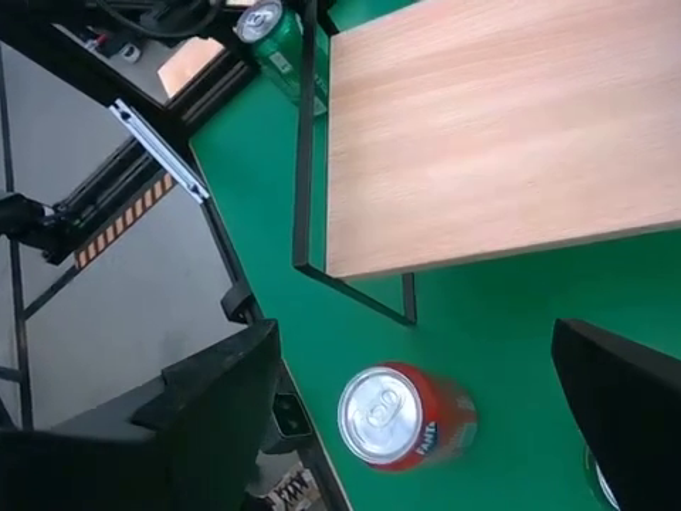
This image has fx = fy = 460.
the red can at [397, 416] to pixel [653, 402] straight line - 21 centimetres
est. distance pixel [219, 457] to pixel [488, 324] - 34 centimetres
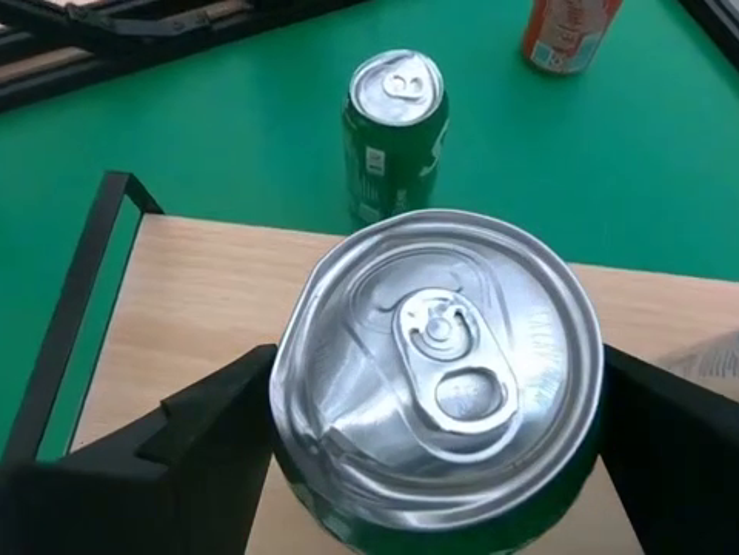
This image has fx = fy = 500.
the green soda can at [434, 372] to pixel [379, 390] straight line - 1 centimetre
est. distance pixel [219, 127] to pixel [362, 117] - 19 centimetres
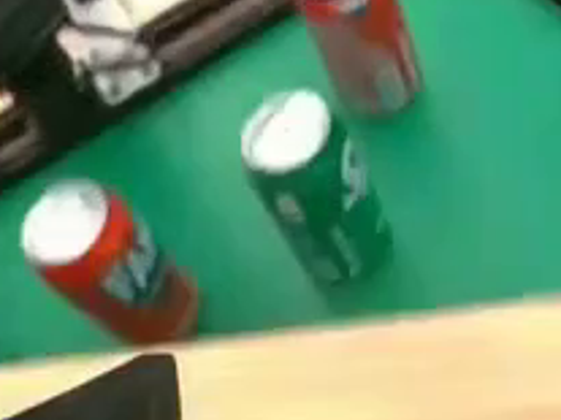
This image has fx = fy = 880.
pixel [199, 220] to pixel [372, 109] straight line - 15 centimetres
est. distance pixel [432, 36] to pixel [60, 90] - 29 centimetres
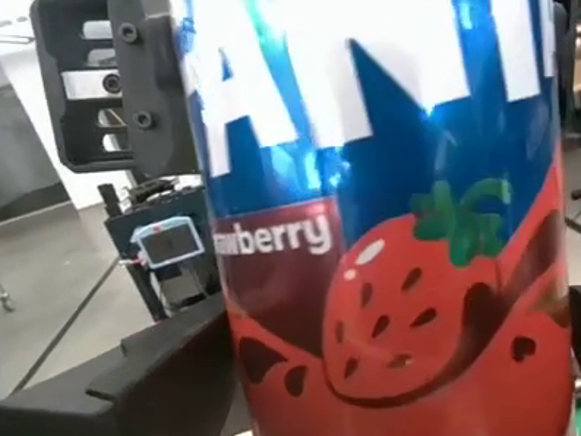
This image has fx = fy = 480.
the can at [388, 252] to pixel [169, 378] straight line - 4 centimetres
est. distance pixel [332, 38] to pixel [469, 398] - 6 centimetres
